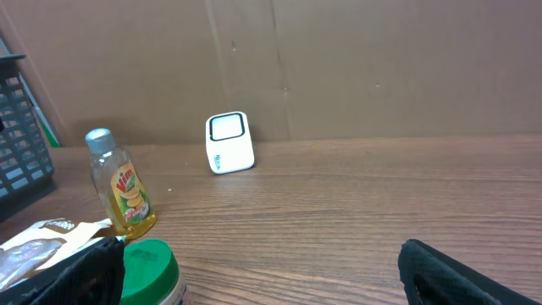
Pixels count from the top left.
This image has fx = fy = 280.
Hey, is the green-lidded jar at (146, 270) within 100 mm of your fingertips right now?
Answer:
no
Hey, is the yellow liquid bottle at (124, 191) within 300 mm of your fingertips right now?
Answer:
no
